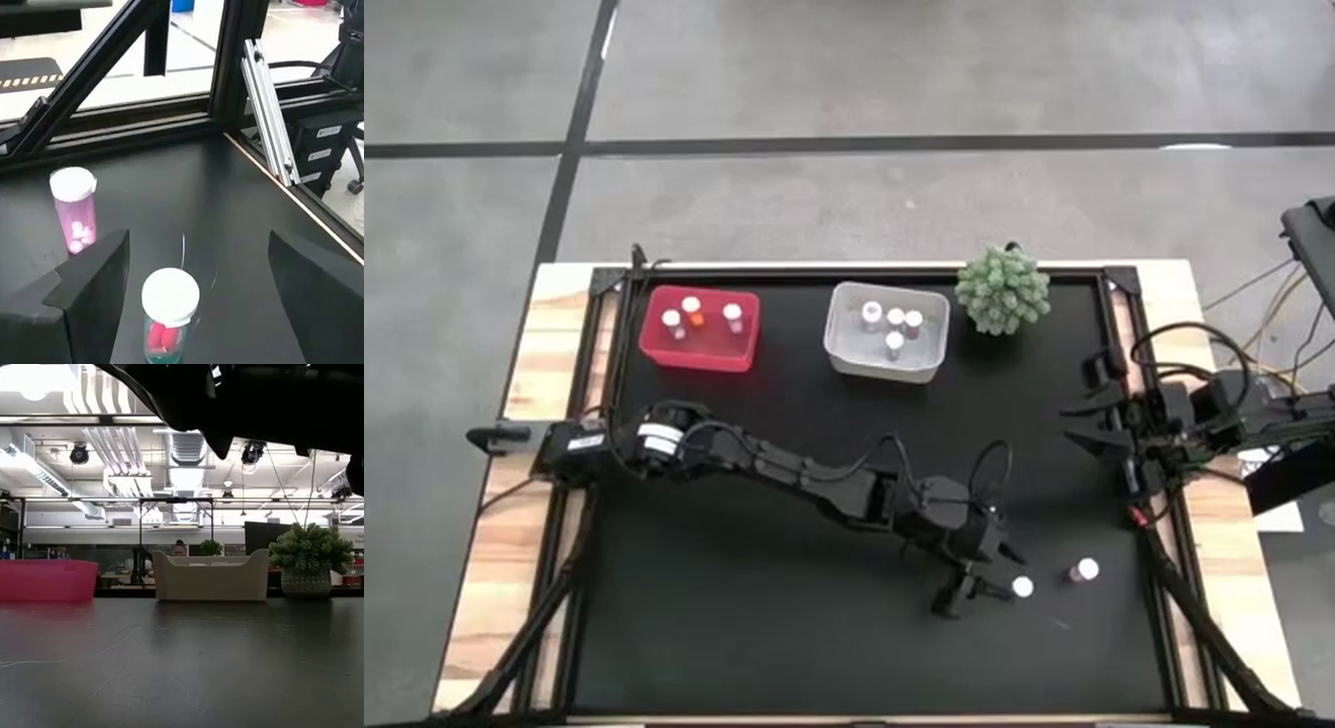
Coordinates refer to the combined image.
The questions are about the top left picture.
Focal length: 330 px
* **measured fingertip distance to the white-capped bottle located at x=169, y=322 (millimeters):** 53
